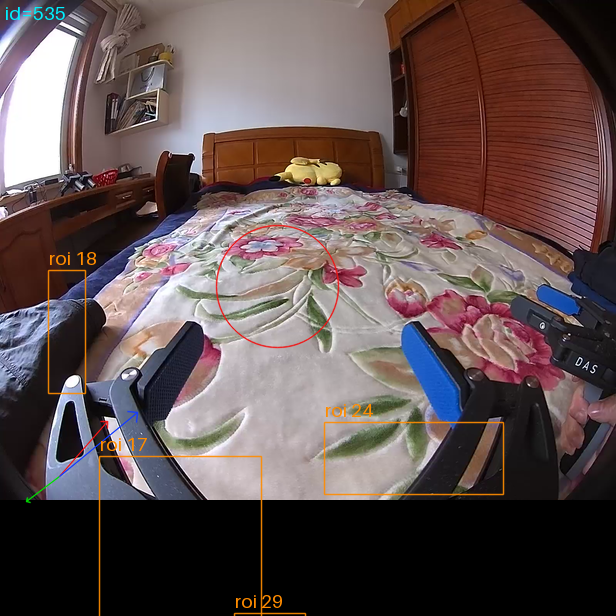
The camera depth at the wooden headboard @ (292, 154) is 5.2ft.
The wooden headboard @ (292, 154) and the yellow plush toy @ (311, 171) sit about 0.9ft from each other.
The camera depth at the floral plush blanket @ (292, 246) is 1.9ft.
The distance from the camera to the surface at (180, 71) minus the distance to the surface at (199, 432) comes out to 3.6ft.
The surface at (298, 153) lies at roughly 5.2ft from the camera.
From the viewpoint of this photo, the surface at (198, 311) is 1.1ft away.
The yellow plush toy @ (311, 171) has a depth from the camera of 4.8ft.
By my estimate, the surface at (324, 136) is 5.2ft from the camera.
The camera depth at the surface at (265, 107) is 4.9ft.
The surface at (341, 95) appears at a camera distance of 5.0ft.
